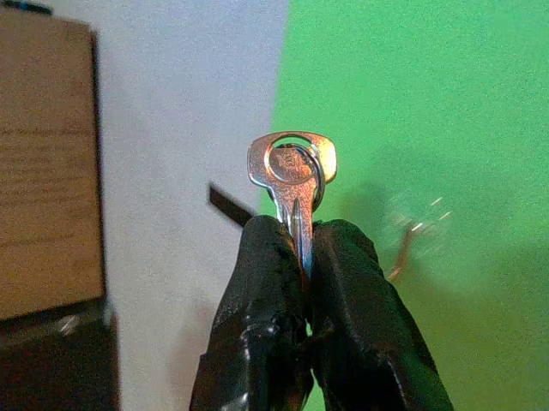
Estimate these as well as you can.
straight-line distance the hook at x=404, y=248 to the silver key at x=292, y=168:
0.064 meters
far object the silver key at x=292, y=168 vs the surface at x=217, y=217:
The surface at x=217, y=217
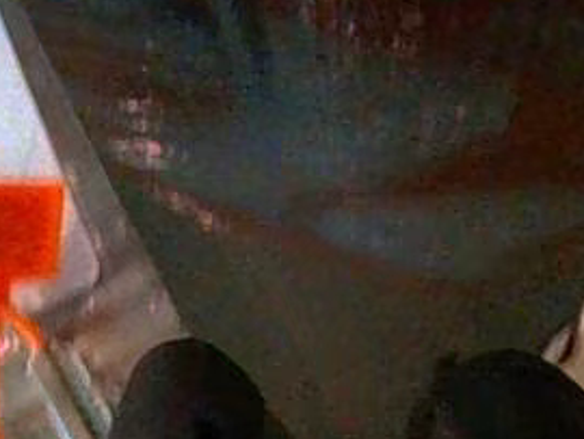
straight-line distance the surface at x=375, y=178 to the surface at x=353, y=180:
0.003 meters
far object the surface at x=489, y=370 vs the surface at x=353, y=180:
The surface at x=353, y=180
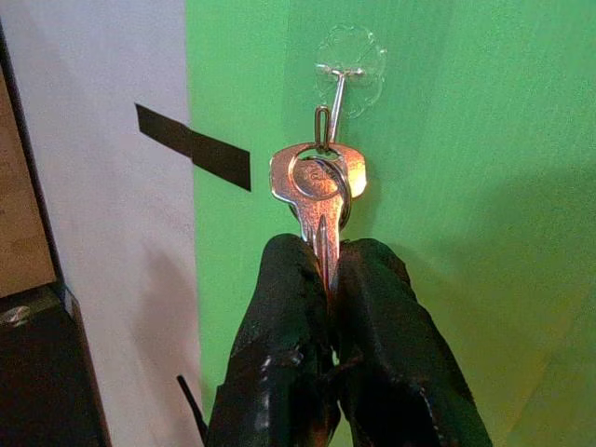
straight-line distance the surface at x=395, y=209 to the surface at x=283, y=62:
0.065 meters
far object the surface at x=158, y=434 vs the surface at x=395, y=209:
The surface at x=158, y=434
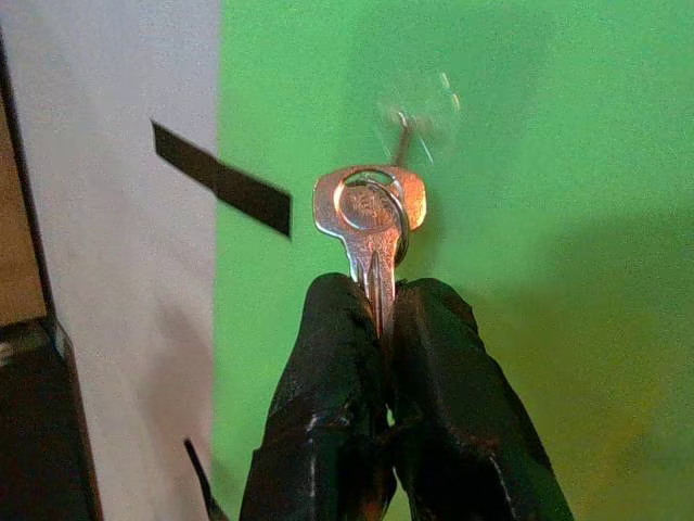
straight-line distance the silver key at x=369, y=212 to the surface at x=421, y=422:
0.050 meters
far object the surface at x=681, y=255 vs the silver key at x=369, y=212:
The silver key at x=369, y=212
